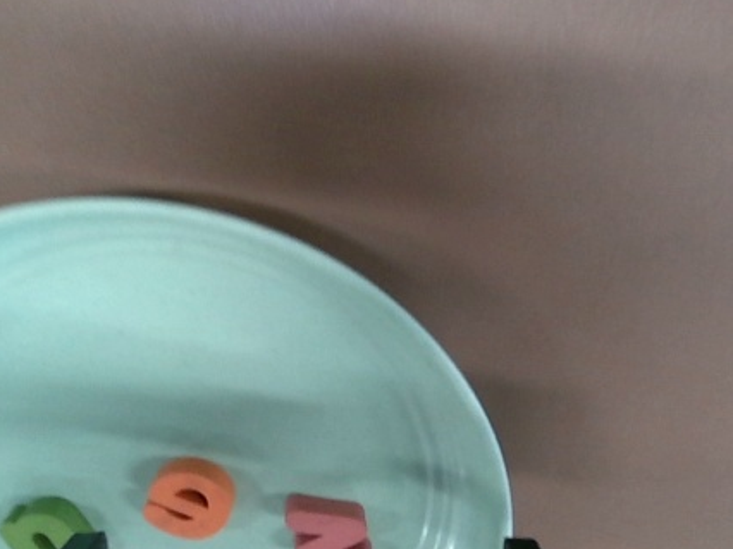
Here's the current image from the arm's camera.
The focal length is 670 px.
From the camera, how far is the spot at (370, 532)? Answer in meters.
Estimated at 0.203 meters.
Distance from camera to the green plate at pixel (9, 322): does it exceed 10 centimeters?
Yes.
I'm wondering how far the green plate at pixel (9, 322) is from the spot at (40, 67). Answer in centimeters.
It comes to 6.8 centimeters.
